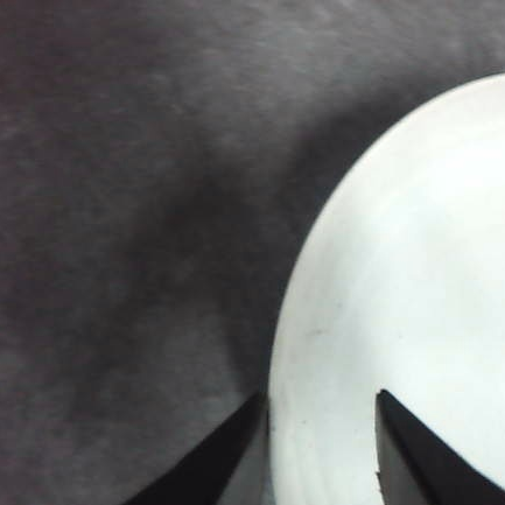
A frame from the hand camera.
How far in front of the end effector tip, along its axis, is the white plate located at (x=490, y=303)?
0.062 metres
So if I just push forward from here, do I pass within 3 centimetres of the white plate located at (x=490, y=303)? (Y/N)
N
